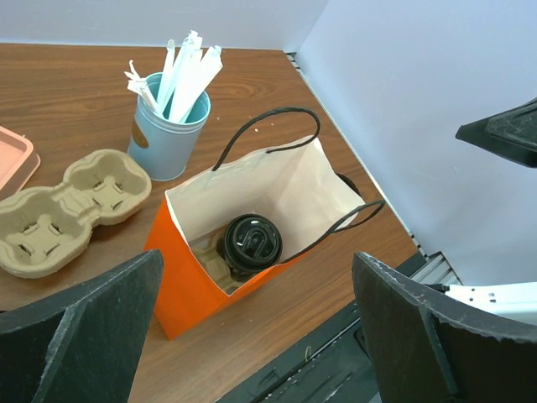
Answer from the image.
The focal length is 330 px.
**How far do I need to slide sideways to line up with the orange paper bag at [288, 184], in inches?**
Should be 1.2 inches to the right.

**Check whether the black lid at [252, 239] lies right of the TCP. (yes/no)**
no

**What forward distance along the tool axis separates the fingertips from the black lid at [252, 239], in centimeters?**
20.0 centimeters more.

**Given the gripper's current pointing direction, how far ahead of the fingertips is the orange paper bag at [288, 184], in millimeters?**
The orange paper bag at [288, 184]: 255 millimeters.

